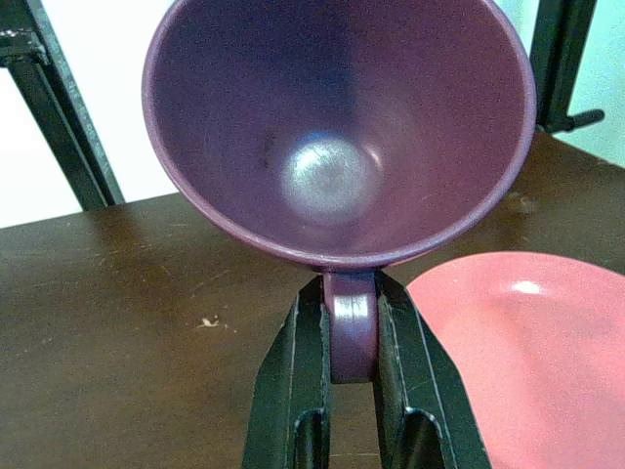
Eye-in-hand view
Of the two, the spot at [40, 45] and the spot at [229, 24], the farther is the spot at [40, 45].
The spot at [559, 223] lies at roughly 15 inches from the camera.
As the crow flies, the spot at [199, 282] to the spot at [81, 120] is 16 inches.
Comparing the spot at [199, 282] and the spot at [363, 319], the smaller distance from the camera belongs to the spot at [363, 319].
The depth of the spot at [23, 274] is 17 inches.
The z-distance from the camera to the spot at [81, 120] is 24 inches.
